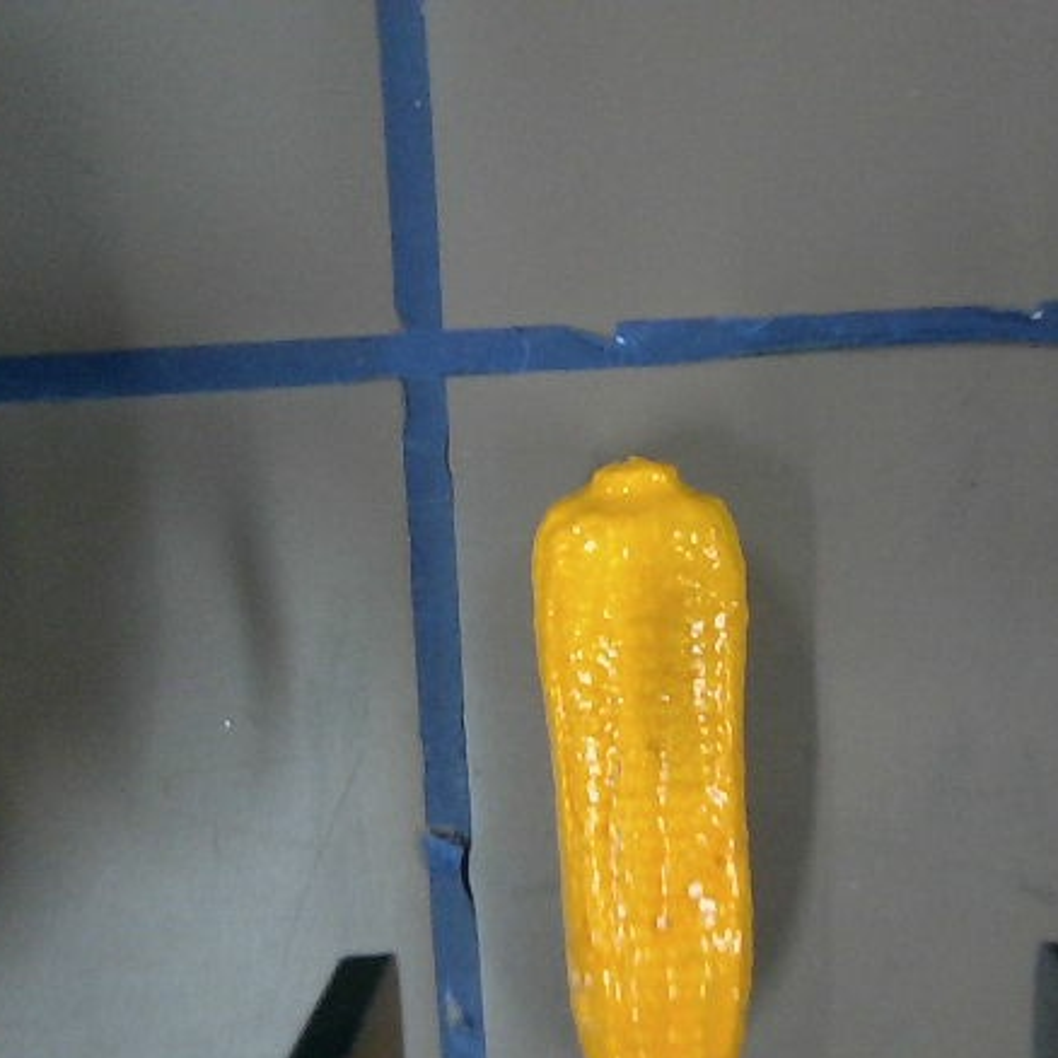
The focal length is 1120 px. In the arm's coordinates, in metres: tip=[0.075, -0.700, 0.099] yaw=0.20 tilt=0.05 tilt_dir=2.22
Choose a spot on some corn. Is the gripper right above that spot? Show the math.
Corn: pixel (648, 824)
Going straight down, the gripper lands at: (699, 880)
Gap right in the picture ≈ -0.010 m
Gap up in the picture ≈ 0.011 m
Picture right, in the arm's axes = (cos(yaw), sin(yaw)) = (cos(0.20), sin(0.20)) = (0.980, 0.199)
Picture up, in the arm's axes = (-sin(yaw), cos(yaw)) = (-0.199, 0.980)
Move = gap right × picture right + gap up × picture up = -0.010 × (0.980, 0.199) + 0.011 × (-0.199, 0.980) = (-0.012, 0.009) m
New position = tip + move = (0.075, -0.700) + (-0.012, 0.009) = (0.063, -0.691) m
Length of the move = √((-0.012)² + 0.009²) = 0.015 m
Lined up (within 0.02 m)? 0.015 < 0.02, so yes
